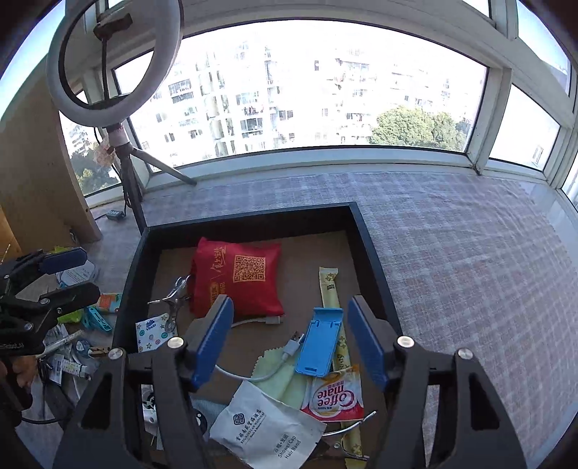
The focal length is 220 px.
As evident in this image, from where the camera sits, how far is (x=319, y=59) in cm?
30.6

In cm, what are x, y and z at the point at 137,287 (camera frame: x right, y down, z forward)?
(-20.5, 6.4, 24.2)

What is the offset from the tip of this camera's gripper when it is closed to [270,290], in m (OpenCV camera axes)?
(-0.022, 0.018, 0.108)

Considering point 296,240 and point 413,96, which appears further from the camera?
point 413,96

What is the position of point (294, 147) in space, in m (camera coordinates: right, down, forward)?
(0.011, -0.201, 0.456)

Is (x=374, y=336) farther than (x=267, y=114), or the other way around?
(x=267, y=114)

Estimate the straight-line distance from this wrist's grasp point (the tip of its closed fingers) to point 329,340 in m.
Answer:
0.115

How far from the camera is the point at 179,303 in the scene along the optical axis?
240mm

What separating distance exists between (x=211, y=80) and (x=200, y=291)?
0.370 meters

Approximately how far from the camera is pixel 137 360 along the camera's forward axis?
6.1 cm

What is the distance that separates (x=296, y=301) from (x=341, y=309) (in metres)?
0.057

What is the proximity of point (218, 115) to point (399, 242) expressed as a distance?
406mm

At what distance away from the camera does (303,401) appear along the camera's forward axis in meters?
0.180

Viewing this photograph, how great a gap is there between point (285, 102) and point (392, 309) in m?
0.398

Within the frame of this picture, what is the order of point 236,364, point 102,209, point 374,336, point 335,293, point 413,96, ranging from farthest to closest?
point 102,209 → point 413,96 → point 335,293 → point 236,364 → point 374,336

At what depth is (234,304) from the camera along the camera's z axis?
9.07 inches

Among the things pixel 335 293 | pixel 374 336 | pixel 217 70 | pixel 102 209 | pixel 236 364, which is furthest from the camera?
pixel 102 209

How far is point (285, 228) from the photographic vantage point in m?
0.316

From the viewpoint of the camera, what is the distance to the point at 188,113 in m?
0.363

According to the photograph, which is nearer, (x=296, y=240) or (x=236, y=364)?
(x=236, y=364)

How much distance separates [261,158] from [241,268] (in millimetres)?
289

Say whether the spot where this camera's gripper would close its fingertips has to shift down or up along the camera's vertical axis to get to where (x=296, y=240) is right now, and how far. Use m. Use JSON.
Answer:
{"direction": "up", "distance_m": 0.035}

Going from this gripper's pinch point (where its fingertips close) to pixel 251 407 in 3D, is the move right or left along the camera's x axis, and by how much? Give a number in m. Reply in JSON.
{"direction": "left", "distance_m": 0.038}

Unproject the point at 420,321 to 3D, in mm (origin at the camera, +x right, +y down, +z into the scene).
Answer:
(163, 102, 230)

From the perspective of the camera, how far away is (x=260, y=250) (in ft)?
0.911

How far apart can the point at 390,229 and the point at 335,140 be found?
24.3 cm

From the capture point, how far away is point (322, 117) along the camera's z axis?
40.4 centimetres
